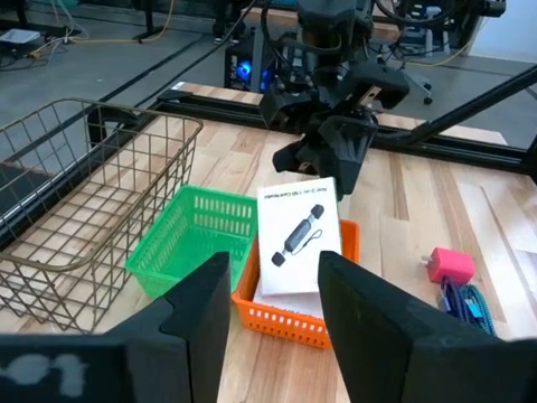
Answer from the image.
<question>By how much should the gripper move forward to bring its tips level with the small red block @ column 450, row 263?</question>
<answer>0.280 metres</answer>
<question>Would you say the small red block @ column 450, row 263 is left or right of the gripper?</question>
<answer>Right</answer>
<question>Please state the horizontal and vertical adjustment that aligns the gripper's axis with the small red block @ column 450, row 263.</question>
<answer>Right by 0.230 metres, then down by 0.154 metres</answer>
